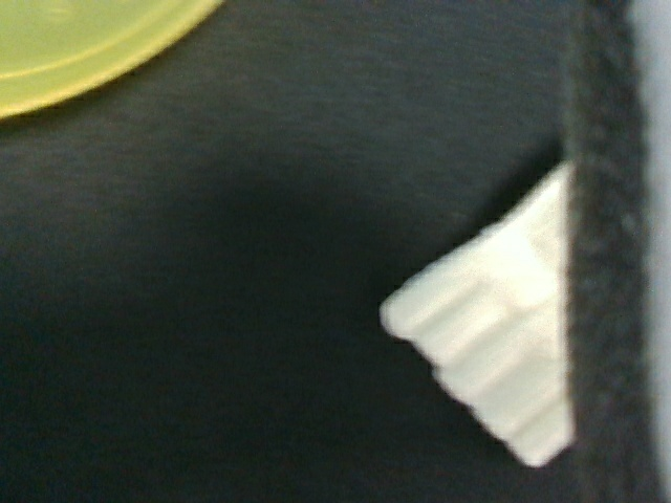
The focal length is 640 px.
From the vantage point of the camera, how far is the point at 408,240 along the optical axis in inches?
5.84

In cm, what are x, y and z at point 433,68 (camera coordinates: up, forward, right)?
(4.2, 14.8, 2.2)

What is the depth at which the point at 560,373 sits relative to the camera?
13.9cm

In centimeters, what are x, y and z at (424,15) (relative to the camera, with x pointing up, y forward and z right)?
(5.5, 14.8, 2.0)

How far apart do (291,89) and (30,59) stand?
0.196 ft

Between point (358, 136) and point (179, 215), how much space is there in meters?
0.04

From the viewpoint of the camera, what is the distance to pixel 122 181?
0.489ft

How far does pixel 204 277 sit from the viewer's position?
14.9cm

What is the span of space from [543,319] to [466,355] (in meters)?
0.02

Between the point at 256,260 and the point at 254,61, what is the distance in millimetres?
46

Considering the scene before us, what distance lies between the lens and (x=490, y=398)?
14.4 cm

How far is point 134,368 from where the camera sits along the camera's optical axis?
0.15m

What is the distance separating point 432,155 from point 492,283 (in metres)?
0.03

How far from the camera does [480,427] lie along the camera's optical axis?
0.488 ft

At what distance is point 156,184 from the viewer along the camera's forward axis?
14.9 cm

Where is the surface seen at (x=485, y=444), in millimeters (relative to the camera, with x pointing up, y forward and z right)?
(-45, 149, 35)

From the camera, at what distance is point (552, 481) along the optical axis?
149 mm

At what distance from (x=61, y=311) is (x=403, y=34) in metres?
0.10
